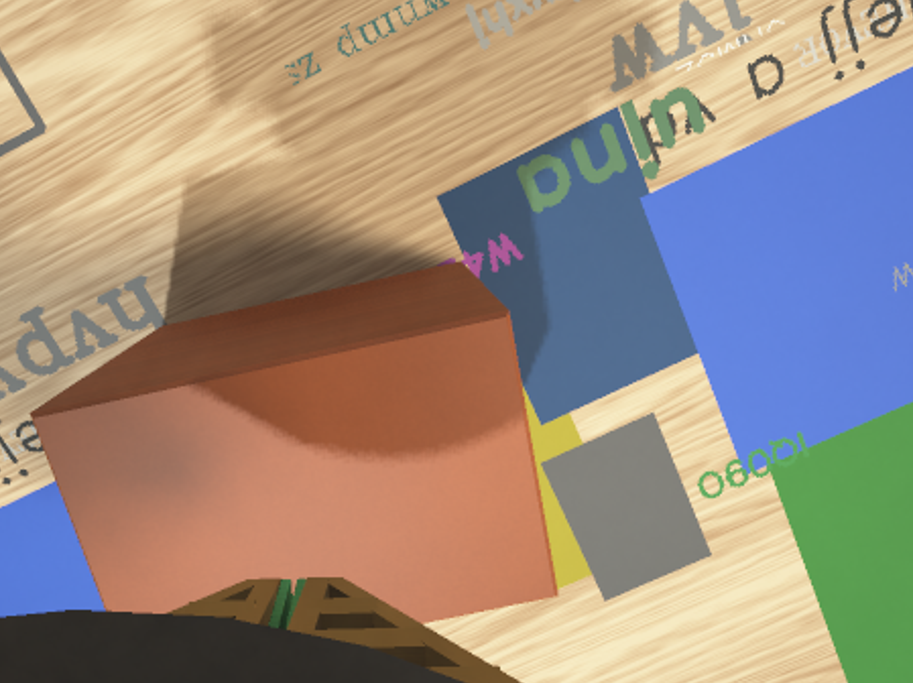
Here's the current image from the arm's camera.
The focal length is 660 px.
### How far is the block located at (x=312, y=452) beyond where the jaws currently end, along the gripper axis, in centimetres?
Approx. 2.9 cm

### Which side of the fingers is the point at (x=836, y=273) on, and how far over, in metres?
Right: 0.138 m

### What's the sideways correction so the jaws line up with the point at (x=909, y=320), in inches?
Right: 6.4 in

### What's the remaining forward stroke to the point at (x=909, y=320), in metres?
Approx. 0.104 m

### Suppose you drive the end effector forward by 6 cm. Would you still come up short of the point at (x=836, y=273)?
Yes

